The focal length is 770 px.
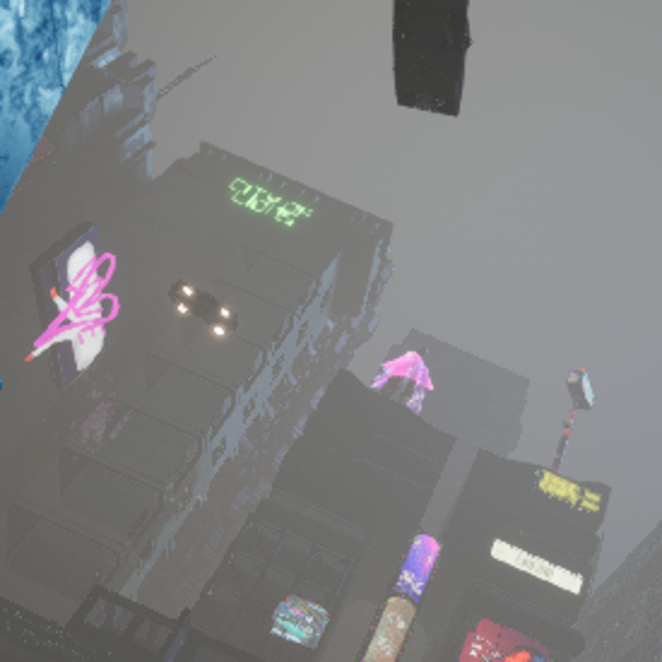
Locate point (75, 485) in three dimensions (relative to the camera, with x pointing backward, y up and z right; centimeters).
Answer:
(-6360, -1267, -1973)

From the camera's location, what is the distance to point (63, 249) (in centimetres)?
6103

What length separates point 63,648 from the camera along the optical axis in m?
40.2

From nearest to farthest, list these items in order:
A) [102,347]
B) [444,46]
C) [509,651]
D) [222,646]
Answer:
1. [444,46]
2. [222,646]
3. [509,651]
4. [102,347]

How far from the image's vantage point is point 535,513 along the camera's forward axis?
61.1 metres

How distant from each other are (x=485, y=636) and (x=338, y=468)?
1774cm

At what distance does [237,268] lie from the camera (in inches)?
3253

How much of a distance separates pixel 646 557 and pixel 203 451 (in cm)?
4351

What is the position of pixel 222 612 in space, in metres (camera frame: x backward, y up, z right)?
(-53.44, -19.86, -7.24)

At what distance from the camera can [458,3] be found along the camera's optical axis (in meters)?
19.9

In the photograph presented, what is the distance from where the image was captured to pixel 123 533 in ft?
201

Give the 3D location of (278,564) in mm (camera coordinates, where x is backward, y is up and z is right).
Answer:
(-56671, -17574, -3627)

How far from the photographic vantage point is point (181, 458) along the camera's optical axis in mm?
66532

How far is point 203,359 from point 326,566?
27.0 metres

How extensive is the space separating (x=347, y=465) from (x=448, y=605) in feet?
50.7

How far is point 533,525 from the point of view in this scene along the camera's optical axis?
6072 centimetres

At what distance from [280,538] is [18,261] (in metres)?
45.7

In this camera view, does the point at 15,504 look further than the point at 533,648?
Yes

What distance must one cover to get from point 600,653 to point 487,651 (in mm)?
28167

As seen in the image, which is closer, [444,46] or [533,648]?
[444,46]

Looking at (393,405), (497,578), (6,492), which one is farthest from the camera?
(393,405)

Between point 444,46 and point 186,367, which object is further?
point 186,367

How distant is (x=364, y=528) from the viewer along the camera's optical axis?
59.7 meters
